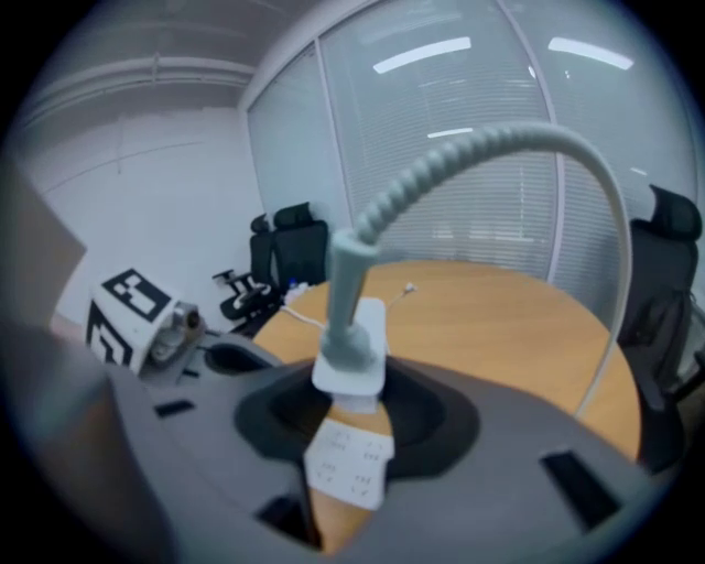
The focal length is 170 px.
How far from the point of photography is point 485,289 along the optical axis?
0.468 m

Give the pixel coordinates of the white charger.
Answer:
(353, 356)

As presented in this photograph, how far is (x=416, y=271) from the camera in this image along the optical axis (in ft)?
2.282

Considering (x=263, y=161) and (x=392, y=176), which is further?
(x=263, y=161)

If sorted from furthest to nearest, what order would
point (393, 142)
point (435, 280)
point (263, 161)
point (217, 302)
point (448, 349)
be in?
point (217, 302) > point (263, 161) > point (393, 142) > point (435, 280) > point (448, 349)

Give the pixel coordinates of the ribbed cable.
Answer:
[485,149]

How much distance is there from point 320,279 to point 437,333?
0.919 m

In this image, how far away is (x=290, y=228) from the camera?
1.177 metres

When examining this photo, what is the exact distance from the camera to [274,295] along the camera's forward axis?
1495 millimetres

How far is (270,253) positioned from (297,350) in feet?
4.187

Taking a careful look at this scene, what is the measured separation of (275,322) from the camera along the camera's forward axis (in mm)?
484

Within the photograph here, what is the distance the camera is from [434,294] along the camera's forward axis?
495 millimetres

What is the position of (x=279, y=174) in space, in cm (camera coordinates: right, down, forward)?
(-66.2, -90.0, 122.7)

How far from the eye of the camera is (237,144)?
1.304 m

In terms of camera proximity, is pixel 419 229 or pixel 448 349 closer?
pixel 448 349

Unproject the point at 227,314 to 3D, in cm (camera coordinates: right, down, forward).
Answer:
(-111.9, 31.4, 122.3)

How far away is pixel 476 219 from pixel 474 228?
0.041m

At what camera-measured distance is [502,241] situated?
23.16 inches

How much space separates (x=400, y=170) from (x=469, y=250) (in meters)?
0.518
